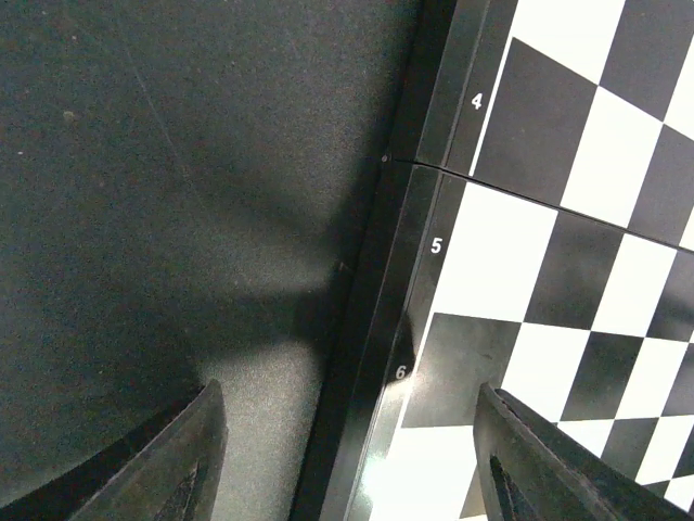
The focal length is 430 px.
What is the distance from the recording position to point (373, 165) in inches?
4.06

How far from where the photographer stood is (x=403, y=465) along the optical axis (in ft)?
0.365

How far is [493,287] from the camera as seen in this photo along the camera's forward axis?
0.109 metres

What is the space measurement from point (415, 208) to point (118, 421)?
0.080 m

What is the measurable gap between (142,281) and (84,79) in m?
0.039

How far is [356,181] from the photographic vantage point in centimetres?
10.2

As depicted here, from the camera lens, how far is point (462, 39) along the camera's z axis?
0.089 m

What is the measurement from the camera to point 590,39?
10.2 centimetres

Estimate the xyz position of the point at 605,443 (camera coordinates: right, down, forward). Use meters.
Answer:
(0.094, 0.066, 0.154)

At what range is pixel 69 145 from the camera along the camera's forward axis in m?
0.076

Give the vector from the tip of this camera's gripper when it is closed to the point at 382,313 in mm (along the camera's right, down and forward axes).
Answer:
(7, -22, 3)

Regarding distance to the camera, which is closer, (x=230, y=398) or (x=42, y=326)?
(x=42, y=326)

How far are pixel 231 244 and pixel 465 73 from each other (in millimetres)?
62

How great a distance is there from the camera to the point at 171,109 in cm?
8.1

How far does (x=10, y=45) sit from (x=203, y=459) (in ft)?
0.262

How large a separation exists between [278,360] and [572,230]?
87mm

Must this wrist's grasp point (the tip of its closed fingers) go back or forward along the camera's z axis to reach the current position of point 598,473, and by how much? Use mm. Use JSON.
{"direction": "back", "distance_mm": 39}

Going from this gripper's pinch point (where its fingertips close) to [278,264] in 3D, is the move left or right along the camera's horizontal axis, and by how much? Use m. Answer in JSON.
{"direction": "left", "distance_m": 0.017}

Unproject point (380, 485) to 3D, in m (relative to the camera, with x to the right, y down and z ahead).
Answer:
(0.008, 0.057, 0.109)

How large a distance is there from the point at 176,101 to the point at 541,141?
0.275 ft

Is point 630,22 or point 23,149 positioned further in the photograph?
point 630,22

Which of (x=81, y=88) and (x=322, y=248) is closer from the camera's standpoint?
(x=81, y=88)

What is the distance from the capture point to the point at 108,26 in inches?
2.91

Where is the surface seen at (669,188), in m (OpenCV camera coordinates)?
(0.101, -0.024, 0.132)

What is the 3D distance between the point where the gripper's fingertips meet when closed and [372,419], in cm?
0.9
